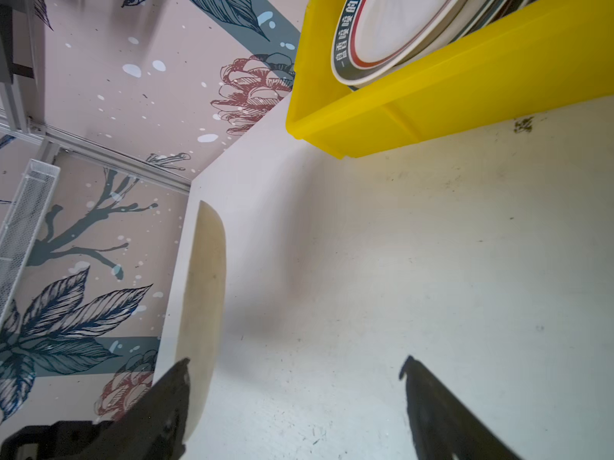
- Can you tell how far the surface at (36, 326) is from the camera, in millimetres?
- 597 millimetres
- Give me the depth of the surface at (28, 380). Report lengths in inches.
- 22.7 inches
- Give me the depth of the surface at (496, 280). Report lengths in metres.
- 0.195 metres
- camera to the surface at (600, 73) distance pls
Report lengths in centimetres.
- 15.5 centimetres
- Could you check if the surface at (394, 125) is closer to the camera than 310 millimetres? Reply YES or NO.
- YES
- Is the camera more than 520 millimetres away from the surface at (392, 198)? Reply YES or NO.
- NO
